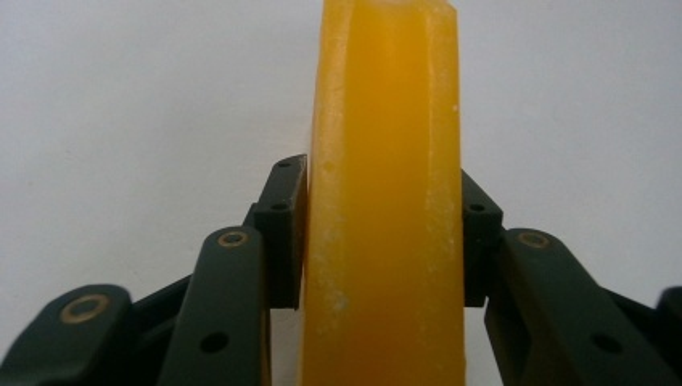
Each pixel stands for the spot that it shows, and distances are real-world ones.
Q1. Say how far point (639, 277) is from point (20, 287).
A1. roughly 229 millimetres

Q2. please estimate depth for point (243, 266)
A2. roughly 69 millimetres

Q3. Which of these is closer to the viewer: point (639, 277) or point (246, 287)?
A3. point (246, 287)

Q4. From where the camera is, is point (20, 287) the more distant one compared to point (649, 259)?
A4. no

Q5. If you measured straight from point (517, 81) to point (97, 41) with a ruler, what would you get?
A5. roughly 171 millimetres

Q6. What's the camera's distance to point (517, 81)?
A6. roughly 150 millimetres

